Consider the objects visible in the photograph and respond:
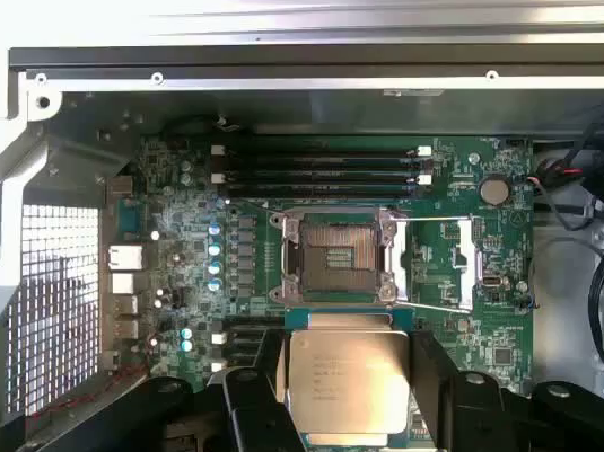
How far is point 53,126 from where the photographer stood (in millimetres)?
202

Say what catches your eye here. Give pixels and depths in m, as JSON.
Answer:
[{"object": "pale silver cpu", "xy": [348, 378], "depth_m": 0.137}, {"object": "cpu cover", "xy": [464, 264], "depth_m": 0.324}]

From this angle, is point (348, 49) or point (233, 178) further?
point (233, 178)

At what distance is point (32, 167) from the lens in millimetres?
204

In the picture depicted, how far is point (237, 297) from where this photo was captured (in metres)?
0.335

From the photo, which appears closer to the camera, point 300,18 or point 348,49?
point 348,49

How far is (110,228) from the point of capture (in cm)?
31.7

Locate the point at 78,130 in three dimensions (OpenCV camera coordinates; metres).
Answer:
(-0.112, -0.048, 0.223)

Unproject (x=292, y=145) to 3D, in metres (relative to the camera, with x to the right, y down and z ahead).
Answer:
(-0.007, -0.060, 0.331)

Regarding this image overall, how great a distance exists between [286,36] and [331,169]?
0.121 meters

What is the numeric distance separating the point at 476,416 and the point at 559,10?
37.1cm

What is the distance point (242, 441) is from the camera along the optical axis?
78 mm

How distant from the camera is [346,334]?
13.8 centimetres

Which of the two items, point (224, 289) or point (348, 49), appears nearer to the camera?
point (348, 49)

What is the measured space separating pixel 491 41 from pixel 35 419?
15.64 inches

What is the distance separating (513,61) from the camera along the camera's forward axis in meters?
0.174

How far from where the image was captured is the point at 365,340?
0.137 m

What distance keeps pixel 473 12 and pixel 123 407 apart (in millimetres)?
371
